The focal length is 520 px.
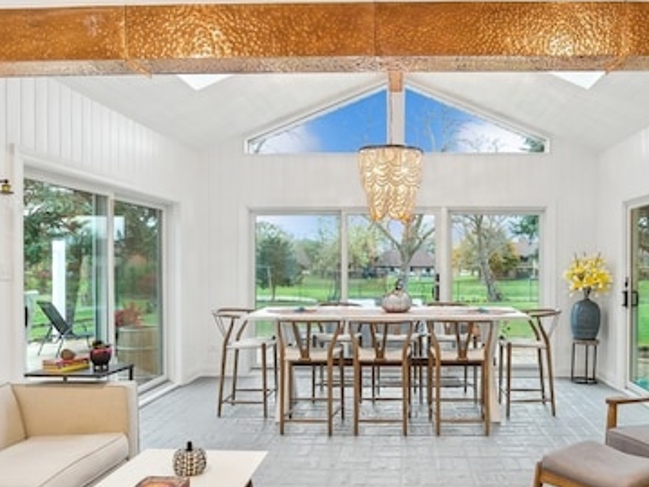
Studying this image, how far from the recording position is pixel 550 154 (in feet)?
18.8

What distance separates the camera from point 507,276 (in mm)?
5840

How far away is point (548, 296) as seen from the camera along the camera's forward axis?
18.6 feet

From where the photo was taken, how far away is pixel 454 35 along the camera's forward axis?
8.08 ft

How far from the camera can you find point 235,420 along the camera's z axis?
4.50 meters

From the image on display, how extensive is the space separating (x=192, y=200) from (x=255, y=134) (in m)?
1.04

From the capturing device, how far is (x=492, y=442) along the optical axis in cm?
369

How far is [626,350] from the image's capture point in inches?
192

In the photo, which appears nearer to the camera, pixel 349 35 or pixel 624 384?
pixel 349 35

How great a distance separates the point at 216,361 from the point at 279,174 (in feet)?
7.47

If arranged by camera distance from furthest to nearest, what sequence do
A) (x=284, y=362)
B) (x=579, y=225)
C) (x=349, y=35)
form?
(x=579, y=225) → (x=284, y=362) → (x=349, y=35)

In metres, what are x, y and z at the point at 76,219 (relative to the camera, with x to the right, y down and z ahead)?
(-1.90, -0.17, 4.43)

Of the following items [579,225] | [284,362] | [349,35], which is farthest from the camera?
[579,225]

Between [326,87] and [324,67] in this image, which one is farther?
[326,87]

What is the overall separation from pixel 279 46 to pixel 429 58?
717mm

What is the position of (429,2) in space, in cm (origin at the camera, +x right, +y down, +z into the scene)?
(51, -113, 248)

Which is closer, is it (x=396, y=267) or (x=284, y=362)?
(x=284, y=362)

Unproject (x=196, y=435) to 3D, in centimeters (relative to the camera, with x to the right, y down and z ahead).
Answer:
(-97, 150, 417)

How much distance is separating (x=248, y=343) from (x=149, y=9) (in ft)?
9.68

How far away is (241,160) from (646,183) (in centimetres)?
429

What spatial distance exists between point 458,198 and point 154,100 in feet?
10.7

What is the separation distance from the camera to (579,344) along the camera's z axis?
215 inches

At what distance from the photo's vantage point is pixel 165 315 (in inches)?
230
